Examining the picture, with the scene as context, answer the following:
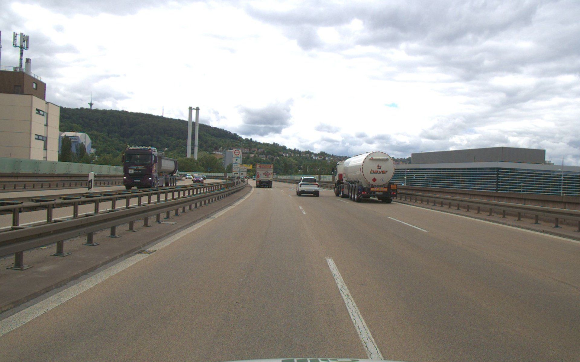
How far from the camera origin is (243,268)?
842 centimetres

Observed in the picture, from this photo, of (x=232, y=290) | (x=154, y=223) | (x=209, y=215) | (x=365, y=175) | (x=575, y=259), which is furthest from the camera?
(x=365, y=175)

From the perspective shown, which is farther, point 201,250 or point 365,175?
point 365,175

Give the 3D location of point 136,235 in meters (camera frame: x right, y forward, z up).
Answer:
(-3.87, 11.91, -1.34)

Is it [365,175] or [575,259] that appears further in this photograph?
[365,175]

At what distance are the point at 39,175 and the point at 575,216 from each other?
37.7 metres

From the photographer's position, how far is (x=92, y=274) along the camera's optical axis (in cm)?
763

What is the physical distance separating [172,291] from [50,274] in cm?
199

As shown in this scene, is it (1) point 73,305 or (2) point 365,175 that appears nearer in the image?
(1) point 73,305

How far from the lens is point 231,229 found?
1464 cm

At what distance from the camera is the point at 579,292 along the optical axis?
22.8 feet

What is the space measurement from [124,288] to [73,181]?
1567 inches

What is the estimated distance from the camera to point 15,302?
18.5 ft

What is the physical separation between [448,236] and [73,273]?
9.98 metres

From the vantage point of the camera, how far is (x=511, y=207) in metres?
19.4

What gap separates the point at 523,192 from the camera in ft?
68.7

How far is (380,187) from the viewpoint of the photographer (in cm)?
3171

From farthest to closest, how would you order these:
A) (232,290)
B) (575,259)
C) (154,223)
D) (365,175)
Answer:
(365,175) → (154,223) → (575,259) → (232,290)

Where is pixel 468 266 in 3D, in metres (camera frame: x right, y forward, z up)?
(3.20, 9.01, -1.55)

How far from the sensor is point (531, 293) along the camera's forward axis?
6.85m

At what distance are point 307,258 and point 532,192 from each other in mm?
14501

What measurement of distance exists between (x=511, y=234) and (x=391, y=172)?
57.8 feet

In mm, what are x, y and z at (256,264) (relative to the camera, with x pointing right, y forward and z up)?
(-683, 8746, -1481)
